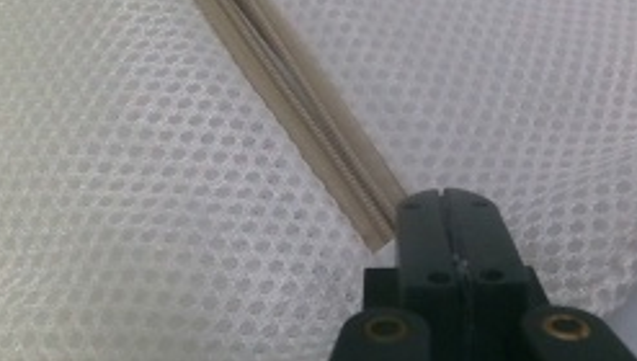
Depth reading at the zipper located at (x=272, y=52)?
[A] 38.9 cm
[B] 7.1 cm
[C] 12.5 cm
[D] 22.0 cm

C

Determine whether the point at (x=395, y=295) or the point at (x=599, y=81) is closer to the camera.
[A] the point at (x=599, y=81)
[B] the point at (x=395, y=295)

B

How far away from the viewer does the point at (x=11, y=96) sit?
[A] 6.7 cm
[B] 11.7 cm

B

